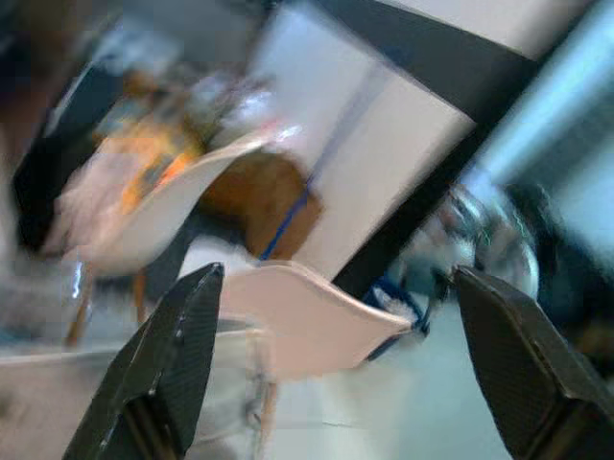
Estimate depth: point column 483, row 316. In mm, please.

Around 94 mm.

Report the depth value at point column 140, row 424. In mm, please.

Somewhere near 67 mm.

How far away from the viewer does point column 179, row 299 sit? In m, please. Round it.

0.09 m or so.

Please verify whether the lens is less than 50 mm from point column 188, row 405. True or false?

false

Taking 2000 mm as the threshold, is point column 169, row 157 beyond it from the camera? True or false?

false

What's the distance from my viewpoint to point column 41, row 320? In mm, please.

About 810 mm from the camera.

